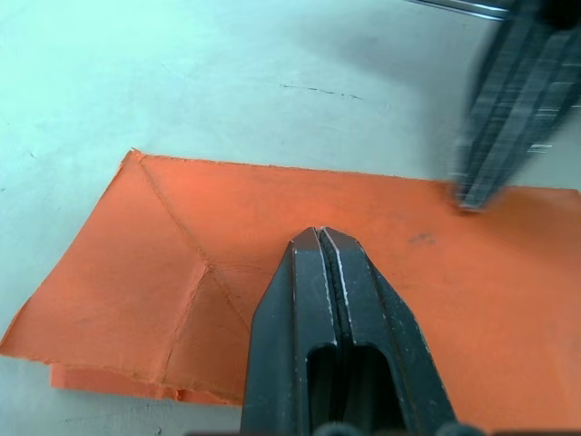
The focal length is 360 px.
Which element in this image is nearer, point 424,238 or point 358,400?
point 358,400

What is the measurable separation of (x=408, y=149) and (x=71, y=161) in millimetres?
123

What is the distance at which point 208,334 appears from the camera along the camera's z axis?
0.285 ft

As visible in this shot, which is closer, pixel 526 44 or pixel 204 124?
pixel 526 44

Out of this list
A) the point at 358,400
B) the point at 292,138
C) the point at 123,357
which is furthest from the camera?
the point at 292,138

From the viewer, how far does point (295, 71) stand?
0.520 feet

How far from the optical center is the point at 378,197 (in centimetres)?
11.4

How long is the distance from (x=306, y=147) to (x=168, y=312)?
0.238 feet

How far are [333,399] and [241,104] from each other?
0.12 m

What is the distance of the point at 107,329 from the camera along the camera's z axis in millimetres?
88

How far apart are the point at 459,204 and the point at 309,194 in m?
0.04

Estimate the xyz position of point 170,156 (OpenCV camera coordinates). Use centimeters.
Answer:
(-4.1, -2.1, 12.2)

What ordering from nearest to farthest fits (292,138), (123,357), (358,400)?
1. (358,400)
2. (123,357)
3. (292,138)

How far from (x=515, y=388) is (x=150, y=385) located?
8.6cm

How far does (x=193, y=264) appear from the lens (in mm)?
99

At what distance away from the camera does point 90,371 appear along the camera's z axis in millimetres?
83

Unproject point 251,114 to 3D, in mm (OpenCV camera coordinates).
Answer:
(-16, -41, 143)

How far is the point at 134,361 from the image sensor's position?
0.08m

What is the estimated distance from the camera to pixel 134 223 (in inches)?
4.19

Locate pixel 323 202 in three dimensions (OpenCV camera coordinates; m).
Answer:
(0.010, -0.005, 0.114)

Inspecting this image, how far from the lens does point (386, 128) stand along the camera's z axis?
135mm

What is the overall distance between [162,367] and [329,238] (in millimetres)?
49

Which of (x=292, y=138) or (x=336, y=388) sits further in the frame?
(x=292, y=138)
